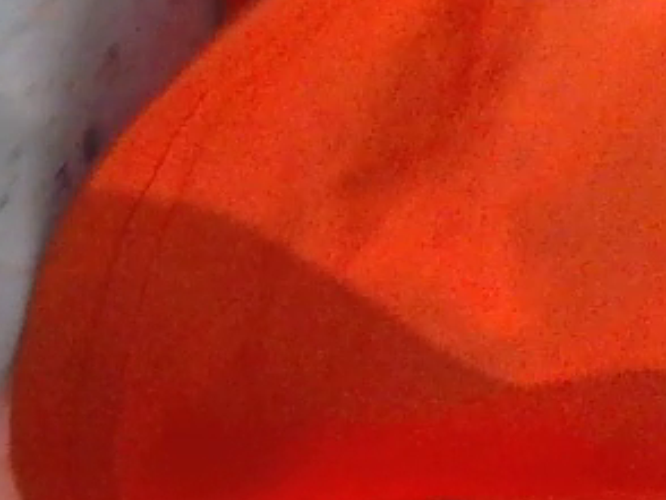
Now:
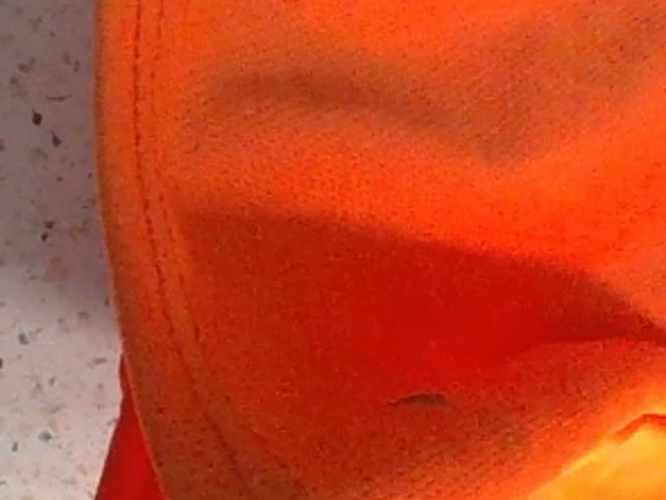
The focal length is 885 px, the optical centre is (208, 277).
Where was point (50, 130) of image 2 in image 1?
out of view
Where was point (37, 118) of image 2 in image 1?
out of view
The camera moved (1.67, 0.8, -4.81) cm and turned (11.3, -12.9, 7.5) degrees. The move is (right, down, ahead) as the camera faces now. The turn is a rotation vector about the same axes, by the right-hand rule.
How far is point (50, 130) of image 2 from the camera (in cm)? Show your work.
In image 1: out of view, so can't triangulate
Estimated depth ~ 16.3 cm
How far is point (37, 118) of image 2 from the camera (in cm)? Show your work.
In image 1: out of view, so can't triangulate
Estimated depth ~ 16.1 cm
